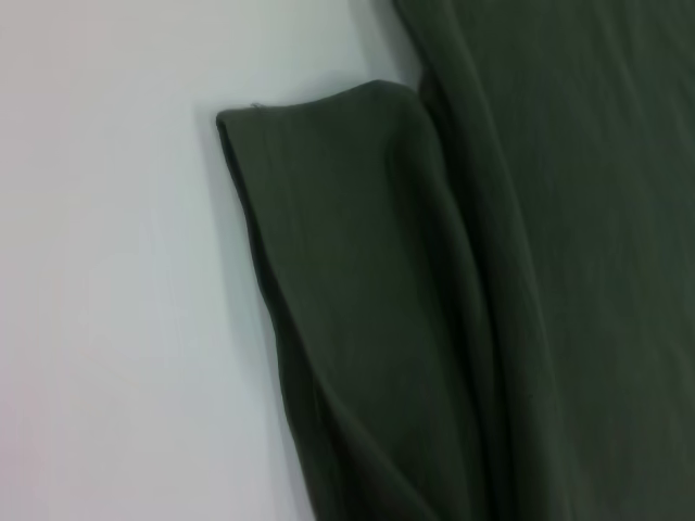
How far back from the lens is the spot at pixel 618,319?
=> 0.262 meters
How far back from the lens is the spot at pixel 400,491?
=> 0.200 meters
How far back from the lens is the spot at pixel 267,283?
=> 0.205 meters
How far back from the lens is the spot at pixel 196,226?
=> 0.201 meters
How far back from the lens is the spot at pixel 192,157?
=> 0.208 meters
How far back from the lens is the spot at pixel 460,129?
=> 0.237 meters
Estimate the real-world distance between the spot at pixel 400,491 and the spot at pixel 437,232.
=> 0.086 meters
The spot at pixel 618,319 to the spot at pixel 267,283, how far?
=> 0.145 meters
